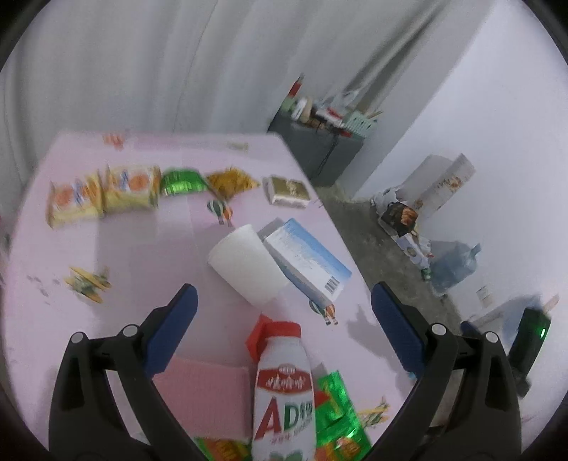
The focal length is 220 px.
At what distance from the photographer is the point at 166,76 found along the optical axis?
58.7cm

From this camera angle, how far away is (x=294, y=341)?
0.664 ft

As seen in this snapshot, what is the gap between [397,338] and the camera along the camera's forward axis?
75 millimetres

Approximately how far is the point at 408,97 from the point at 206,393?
1.511m

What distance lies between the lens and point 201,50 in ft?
1.835

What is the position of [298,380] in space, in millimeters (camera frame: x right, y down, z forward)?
(13, 144, 166)

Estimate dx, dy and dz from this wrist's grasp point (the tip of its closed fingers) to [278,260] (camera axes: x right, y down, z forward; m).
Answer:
(-0.009, 0.014, 0.175)

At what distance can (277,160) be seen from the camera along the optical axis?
20.79 inches

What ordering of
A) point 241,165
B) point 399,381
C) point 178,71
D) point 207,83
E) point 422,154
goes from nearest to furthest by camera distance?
1. point 399,381
2. point 241,165
3. point 178,71
4. point 207,83
5. point 422,154

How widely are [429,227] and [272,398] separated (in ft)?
5.770

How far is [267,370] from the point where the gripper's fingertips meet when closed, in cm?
11.4

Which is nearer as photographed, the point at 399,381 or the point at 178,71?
the point at 399,381

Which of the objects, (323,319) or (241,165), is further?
(241,165)

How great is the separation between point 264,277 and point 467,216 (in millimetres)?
1678

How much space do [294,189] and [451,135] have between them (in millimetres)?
1684

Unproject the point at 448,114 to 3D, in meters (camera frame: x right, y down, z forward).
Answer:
(1.125, -0.766, 1.037)

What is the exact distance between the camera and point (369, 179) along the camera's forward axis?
4.523 feet

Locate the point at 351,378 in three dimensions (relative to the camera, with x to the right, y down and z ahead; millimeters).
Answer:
(95, 220, 247)

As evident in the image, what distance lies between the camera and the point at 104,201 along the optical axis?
0.229 m

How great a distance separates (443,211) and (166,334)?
181.0 centimetres

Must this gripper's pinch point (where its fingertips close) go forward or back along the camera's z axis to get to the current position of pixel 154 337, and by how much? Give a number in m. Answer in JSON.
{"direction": "back", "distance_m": 0.067}

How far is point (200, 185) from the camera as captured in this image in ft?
1.082

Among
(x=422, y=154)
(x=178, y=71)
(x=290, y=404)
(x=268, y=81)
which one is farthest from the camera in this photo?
(x=422, y=154)

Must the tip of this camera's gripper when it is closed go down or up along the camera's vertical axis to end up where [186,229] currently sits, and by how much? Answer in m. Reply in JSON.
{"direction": "up", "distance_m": 0.030}

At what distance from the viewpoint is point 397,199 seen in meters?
1.676

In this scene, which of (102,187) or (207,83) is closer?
(102,187)

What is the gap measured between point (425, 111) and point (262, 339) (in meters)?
1.391
